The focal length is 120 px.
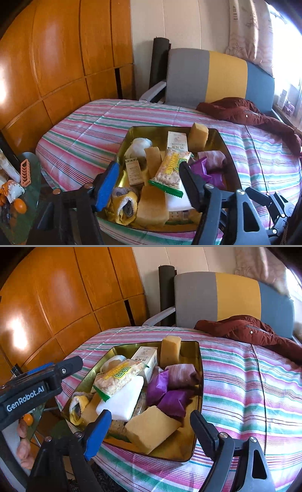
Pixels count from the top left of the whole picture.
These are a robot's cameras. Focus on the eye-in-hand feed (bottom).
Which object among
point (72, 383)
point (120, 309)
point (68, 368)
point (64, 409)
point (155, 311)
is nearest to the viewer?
point (68, 368)

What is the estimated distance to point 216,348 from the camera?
312 millimetres

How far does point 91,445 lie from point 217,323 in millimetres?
449

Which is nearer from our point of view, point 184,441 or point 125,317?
point 184,441

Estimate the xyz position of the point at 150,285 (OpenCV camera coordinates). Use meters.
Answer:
(0.004, -1.114, 1.047)

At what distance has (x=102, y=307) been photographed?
80.0cm

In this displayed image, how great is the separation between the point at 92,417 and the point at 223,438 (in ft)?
0.649

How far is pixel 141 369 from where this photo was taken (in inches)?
8.72

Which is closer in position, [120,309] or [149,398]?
[149,398]

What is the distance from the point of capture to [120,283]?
0.835m

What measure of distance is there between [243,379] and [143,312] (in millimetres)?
1332

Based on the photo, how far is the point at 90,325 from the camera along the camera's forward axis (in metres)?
0.776

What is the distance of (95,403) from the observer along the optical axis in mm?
203

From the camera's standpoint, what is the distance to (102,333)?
2.240 ft

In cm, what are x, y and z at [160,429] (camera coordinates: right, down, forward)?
(1.5, 7.1, 15.0)

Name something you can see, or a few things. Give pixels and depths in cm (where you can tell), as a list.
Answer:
- striped table (236,378): 22.1 cm
- gold tray (198,367)

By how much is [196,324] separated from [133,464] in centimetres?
52.5

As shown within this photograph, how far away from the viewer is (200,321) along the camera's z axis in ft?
1.338
